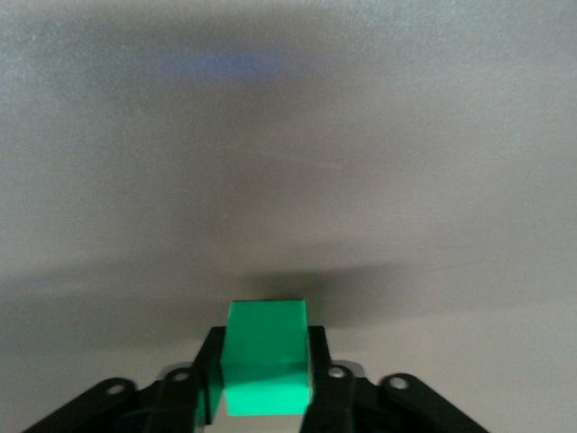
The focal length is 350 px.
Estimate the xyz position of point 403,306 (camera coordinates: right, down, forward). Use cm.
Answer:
(5.6, 4.4, 17.2)

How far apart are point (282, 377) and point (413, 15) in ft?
0.451

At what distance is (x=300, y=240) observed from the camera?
15.3 centimetres

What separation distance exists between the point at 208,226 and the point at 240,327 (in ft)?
0.148

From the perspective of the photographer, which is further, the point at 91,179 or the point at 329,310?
the point at 329,310

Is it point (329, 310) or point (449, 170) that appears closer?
point (449, 170)

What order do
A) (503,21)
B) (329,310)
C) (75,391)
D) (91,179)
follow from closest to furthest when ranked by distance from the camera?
(503,21)
(91,179)
(329,310)
(75,391)

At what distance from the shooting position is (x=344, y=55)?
0.118 metres

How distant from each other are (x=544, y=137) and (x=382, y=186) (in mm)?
63

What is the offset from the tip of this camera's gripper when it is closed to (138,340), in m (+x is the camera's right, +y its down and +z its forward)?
(-0.069, 0.004, 0.017)

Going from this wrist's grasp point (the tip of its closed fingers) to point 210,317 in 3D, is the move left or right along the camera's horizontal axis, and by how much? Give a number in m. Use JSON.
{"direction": "left", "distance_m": 0.029}

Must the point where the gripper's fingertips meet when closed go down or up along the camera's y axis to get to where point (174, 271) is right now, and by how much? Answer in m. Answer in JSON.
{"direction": "up", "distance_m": 0.035}

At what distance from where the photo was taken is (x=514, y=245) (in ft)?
0.511

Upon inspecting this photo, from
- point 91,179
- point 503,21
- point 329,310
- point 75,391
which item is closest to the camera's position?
point 503,21

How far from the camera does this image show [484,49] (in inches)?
4.62

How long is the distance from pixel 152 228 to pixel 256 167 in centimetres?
5.3

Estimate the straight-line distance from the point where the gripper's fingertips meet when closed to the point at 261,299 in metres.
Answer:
0.021

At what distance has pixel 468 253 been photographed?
15.7 cm

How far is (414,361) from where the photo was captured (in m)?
0.191

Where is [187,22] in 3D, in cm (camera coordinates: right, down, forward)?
(-3.4, -6.4, 11.2)

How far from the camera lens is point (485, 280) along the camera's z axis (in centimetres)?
16.5

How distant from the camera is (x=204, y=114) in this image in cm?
12.6

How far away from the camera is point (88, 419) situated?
95 millimetres

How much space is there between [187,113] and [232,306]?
0.087 m

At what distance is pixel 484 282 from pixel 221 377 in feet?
0.420

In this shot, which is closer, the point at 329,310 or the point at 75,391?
the point at 329,310

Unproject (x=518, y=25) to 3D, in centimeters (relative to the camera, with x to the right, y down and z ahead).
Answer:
(7.5, -6.3, 11.4)
